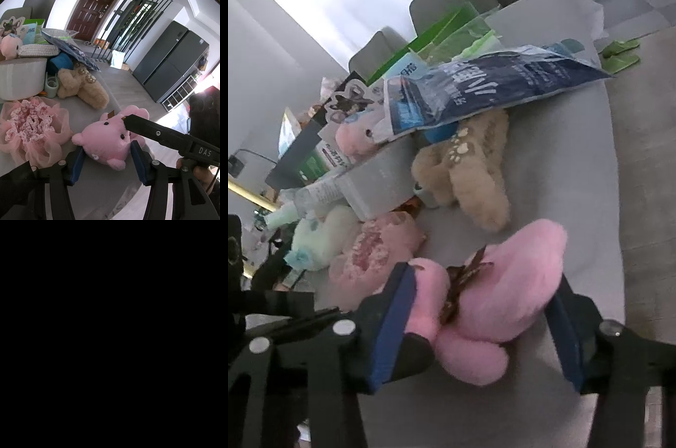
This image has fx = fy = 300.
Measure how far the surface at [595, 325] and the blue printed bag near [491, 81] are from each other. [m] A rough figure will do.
Roughly 0.18 m in a straight line.
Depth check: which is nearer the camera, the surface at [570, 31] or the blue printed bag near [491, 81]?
The nearer one is the blue printed bag near [491, 81].
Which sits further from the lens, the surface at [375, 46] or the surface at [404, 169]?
The surface at [375, 46] sits farther back.
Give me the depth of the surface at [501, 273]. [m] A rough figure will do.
The surface at [501, 273] sits about 0.10 m away.
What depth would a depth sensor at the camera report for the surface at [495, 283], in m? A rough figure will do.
0.10 m, roughly.
